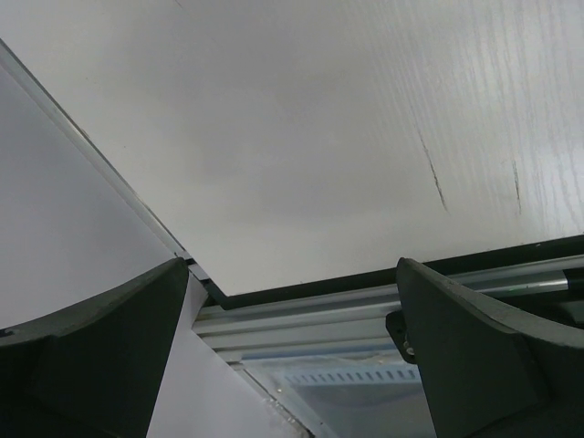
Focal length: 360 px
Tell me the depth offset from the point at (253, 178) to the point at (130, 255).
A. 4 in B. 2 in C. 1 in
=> A
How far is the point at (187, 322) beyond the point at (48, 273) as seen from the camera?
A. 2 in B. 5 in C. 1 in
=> B
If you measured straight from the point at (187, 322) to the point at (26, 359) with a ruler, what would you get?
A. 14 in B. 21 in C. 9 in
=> A
